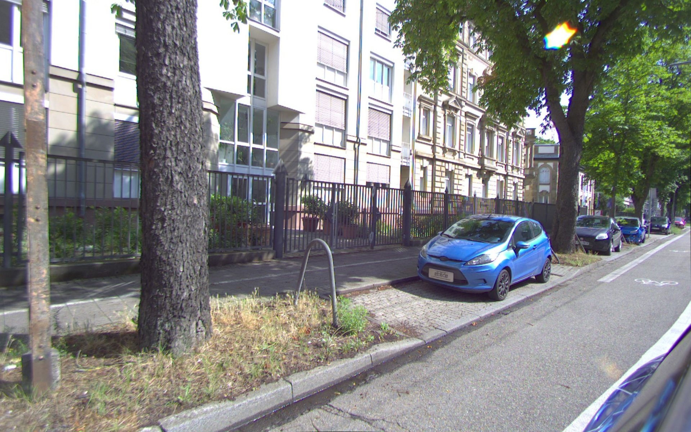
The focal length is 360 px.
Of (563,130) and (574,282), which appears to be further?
(563,130)

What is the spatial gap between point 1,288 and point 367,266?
6350 millimetres

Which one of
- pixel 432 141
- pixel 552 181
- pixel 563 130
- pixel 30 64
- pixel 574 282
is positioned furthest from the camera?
pixel 552 181

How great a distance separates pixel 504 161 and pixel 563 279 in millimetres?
26124

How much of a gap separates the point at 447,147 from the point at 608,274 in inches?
675

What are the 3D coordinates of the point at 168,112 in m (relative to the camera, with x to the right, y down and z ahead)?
(-1.47, -0.81, 3.05)

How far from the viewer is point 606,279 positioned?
8.44m

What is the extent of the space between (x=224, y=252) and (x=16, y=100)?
7117 millimetres

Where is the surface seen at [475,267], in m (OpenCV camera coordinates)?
(2.33, 0.92, 6.19)

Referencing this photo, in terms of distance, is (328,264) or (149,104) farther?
(328,264)

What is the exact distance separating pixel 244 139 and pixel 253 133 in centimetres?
59

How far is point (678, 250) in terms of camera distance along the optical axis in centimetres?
1621

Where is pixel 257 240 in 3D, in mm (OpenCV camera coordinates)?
(-2061, 673, 8823)

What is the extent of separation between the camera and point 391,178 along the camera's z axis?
2123cm

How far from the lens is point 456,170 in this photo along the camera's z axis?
26174mm

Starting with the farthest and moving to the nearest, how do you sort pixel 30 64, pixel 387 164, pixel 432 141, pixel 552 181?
pixel 552 181 → pixel 432 141 → pixel 387 164 → pixel 30 64

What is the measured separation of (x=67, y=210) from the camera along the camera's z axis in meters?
6.37

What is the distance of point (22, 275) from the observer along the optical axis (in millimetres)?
5501

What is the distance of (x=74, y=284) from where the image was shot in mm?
5682

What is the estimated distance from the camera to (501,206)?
18.2 metres

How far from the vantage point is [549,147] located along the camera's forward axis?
4406 cm

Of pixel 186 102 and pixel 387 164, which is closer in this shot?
pixel 186 102

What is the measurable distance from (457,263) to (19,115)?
39.5 feet
